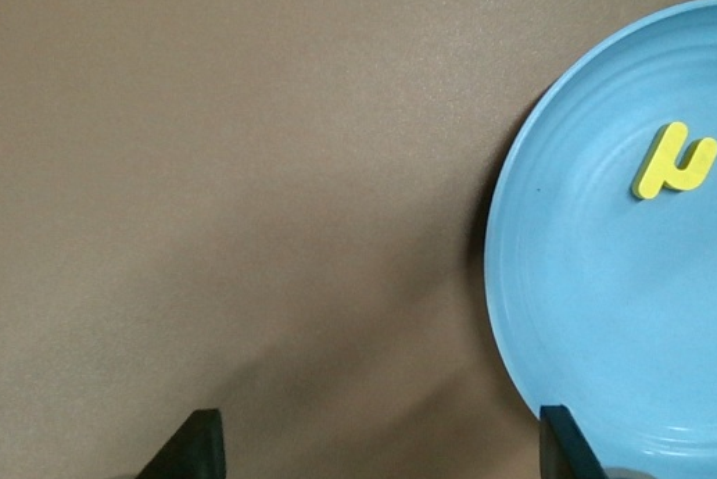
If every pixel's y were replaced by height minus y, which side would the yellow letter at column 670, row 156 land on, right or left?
Right.
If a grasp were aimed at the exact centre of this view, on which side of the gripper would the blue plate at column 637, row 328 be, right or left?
Right.
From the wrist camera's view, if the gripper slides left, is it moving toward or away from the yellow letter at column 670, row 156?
Away from.
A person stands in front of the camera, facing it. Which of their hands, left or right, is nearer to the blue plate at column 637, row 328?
Left.
